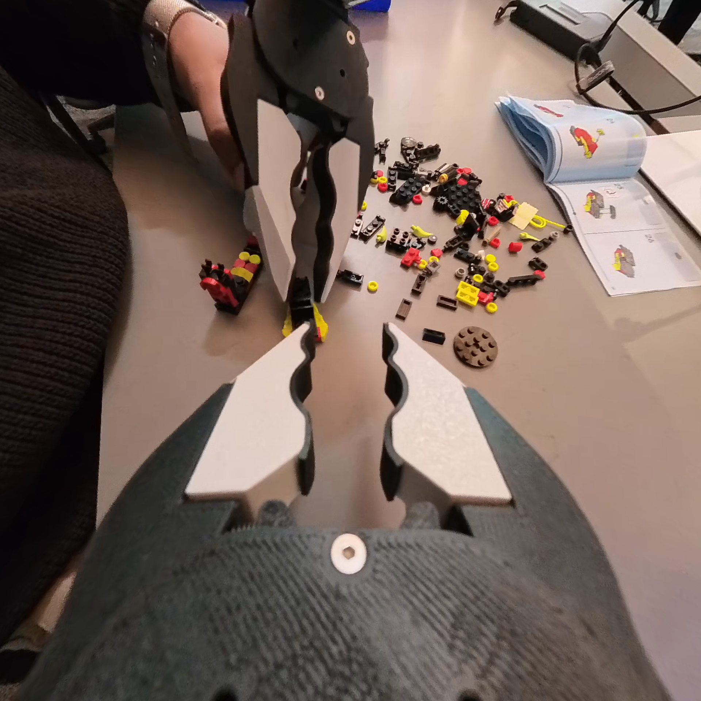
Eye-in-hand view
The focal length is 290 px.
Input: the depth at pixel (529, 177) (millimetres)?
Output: I'd say 297 mm.
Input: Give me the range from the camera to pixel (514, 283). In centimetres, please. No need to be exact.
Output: I'd say 24 cm.
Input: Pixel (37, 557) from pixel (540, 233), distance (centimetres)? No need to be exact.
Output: roughly 43 cm
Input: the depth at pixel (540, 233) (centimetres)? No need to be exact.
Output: Its depth is about 27 cm.
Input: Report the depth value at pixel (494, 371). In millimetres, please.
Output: About 211 mm.
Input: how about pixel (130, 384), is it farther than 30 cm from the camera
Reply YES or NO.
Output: NO
